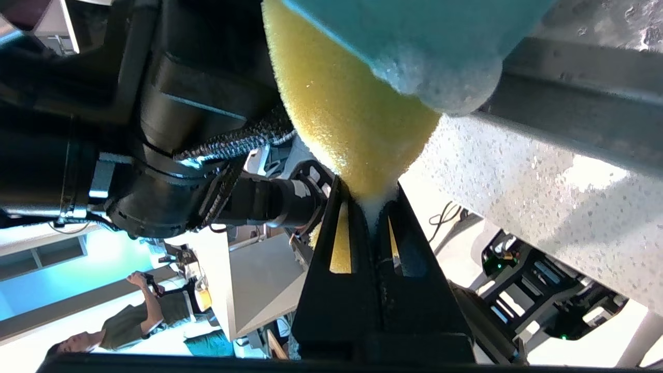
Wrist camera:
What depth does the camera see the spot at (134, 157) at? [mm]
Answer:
Close to 167 mm.
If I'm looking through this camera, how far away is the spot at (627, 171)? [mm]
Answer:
Its depth is about 245 mm.
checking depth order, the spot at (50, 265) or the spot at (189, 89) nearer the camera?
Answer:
Looks like the spot at (189, 89).
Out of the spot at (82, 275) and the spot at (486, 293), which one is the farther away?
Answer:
The spot at (82, 275) lies farther out.
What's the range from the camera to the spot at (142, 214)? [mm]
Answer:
Roughly 189 mm from the viewpoint.
